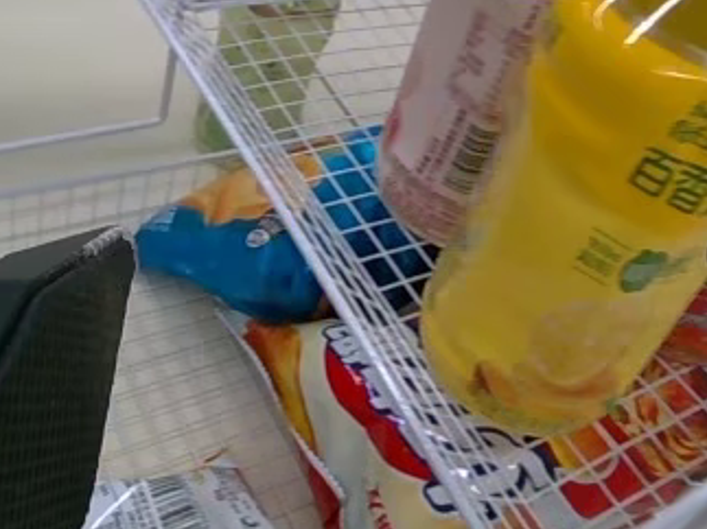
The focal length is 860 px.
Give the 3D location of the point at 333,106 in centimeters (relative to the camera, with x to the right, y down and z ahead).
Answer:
(-1.1, -9.6, 50.9)

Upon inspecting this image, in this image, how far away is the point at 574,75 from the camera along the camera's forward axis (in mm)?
171

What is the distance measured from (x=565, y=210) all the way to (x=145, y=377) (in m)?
0.235

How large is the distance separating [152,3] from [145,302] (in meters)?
0.150

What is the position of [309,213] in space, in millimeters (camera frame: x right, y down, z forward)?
(-13, -16, 256)

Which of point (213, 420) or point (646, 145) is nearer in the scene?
point (646, 145)

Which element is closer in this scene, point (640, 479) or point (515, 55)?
point (515, 55)

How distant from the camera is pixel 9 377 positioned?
69mm

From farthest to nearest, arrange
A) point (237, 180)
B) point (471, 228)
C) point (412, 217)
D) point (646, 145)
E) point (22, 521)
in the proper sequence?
point (237, 180) → point (412, 217) → point (471, 228) → point (646, 145) → point (22, 521)

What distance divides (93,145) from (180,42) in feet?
0.580

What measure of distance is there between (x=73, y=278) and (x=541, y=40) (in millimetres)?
131

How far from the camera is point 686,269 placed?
188mm

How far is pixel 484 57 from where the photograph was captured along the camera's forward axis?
9.06 inches

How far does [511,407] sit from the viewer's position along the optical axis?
22.4 centimetres

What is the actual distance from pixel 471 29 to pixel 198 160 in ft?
0.699

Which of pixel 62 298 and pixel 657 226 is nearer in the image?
pixel 62 298

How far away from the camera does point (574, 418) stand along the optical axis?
0.735 feet

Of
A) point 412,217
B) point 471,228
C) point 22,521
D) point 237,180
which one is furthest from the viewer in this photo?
point 237,180

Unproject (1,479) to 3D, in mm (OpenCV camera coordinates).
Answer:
(-27, 17, 69)

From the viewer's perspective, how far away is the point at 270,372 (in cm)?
34.4

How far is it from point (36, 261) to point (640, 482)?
10.47 inches

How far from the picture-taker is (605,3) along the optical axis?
16.9 centimetres

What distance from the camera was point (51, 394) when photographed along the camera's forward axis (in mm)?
77
